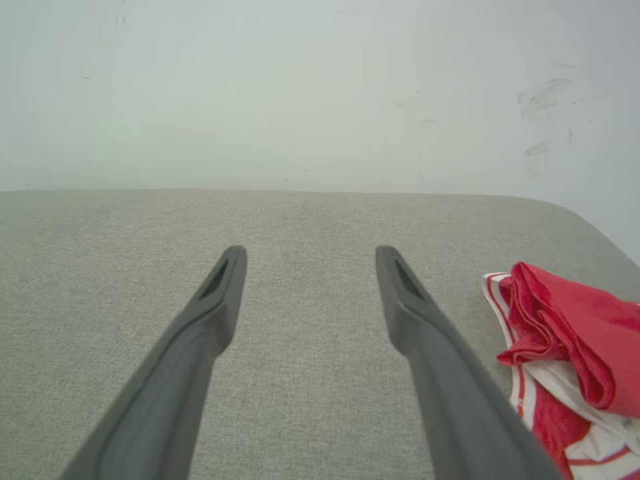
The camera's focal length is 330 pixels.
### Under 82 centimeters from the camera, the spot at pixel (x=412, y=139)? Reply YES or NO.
YES

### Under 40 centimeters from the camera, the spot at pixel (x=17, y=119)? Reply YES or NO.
NO

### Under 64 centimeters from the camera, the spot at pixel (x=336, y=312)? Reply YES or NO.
YES

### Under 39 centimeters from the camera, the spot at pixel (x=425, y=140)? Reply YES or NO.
NO

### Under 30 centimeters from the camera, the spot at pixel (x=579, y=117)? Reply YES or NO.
NO

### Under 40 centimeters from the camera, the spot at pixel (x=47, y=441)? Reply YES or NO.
YES

